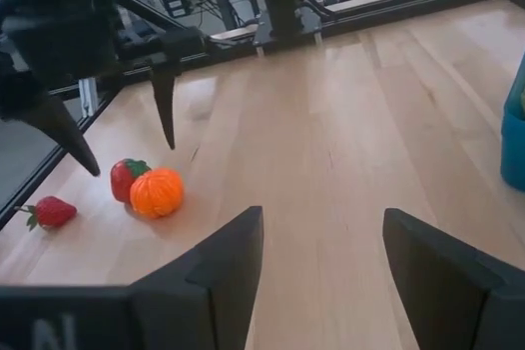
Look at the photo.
Relative to the gripper, the red toy strawberry @ <52, 212> is on the left.
Counting only the direction the gripper points, the red toy strawberry @ <52, 212> is ahead of the jaw tips by 0.216 m.
